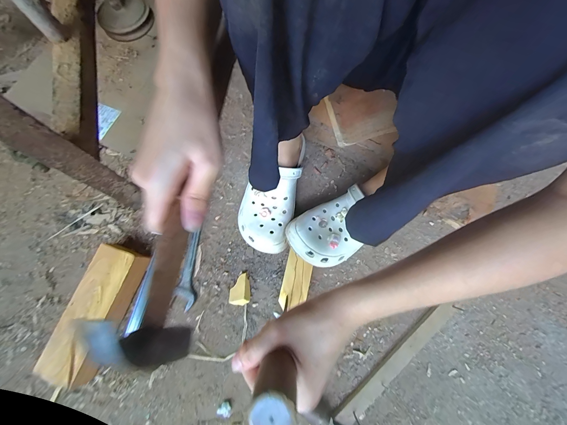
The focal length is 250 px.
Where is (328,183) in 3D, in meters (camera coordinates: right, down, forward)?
(0.091, -0.060, 0.502)

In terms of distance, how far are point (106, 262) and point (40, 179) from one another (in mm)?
249

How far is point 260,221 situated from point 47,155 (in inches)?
11.06

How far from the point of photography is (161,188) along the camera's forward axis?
0.19 meters

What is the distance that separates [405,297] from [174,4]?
0.31 meters

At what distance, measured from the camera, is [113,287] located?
40.1 cm

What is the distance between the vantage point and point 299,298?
0.41 m

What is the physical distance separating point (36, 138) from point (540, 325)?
77.1 centimetres

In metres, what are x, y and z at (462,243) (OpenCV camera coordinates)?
(0.151, 0.026, 0.209)

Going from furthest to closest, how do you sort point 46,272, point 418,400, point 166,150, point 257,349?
point 46,272 → point 418,400 → point 257,349 → point 166,150

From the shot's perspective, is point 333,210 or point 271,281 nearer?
point 333,210

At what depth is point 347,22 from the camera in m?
0.16

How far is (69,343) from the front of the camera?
1.249 feet

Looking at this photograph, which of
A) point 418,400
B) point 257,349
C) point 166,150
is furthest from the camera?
point 418,400

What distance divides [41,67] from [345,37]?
706 millimetres

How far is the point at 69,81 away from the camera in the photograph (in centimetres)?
34.1

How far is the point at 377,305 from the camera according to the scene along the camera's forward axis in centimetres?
21.4

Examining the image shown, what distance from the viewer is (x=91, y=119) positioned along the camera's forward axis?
0.35 meters

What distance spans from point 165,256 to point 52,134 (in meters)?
0.22

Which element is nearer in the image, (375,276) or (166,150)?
(166,150)

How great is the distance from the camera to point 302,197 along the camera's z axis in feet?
1.63

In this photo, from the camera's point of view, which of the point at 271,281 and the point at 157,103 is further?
the point at 271,281

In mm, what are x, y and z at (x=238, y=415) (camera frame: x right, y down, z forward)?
(-72, 327, 398)
